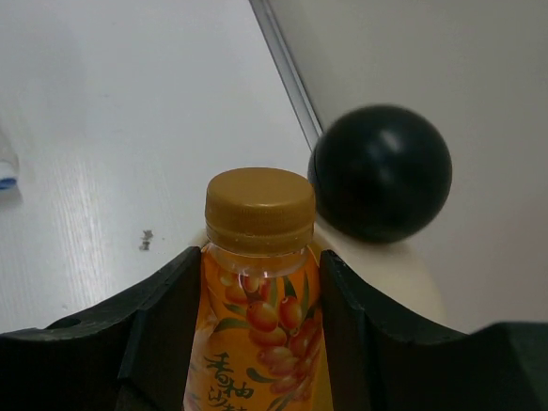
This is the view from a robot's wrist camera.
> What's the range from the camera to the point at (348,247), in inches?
7.4 in.
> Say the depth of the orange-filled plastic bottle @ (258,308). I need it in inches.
4.8 in.
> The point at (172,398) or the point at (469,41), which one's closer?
The point at (172,398).
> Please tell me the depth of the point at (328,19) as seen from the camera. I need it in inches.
25.2 in.
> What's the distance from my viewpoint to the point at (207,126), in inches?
23.7 in.
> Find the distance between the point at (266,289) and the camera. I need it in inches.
4.8 in.
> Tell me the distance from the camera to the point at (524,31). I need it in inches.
14.7 in.
